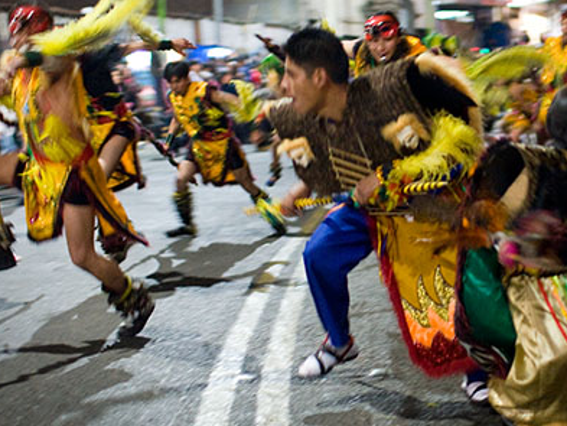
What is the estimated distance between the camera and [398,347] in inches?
209

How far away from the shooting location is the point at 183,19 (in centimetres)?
3353

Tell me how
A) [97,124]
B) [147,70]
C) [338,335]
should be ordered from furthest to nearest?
[147,70], [97,124], [338,335]

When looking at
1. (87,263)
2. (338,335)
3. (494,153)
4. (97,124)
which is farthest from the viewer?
(97,124)

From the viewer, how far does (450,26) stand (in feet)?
167

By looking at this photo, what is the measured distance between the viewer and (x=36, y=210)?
18.8 feet

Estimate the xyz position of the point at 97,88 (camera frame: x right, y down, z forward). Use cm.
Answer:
(-140, -95, 702)

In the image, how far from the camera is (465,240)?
3.81 m

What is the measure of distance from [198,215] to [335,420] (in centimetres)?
722

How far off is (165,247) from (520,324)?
5906 millimetres

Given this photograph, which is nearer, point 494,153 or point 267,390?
point 494,153

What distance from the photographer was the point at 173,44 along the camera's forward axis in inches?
262

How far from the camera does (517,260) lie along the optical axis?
3.54m

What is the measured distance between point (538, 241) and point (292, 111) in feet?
4.79

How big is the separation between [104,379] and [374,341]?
5.14ft

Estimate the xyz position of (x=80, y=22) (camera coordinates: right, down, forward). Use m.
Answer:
(-1.18, -1.11, 5.39)

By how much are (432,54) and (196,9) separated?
3581 centimetres

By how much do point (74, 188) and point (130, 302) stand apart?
772 millimetres

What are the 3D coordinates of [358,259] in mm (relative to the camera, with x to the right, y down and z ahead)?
(379, 232, 4509)

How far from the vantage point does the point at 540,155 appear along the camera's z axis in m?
3.50

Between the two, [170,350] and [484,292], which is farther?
[170,350]

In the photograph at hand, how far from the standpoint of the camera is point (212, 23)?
3524 cm

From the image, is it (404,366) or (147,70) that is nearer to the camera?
(404,366)
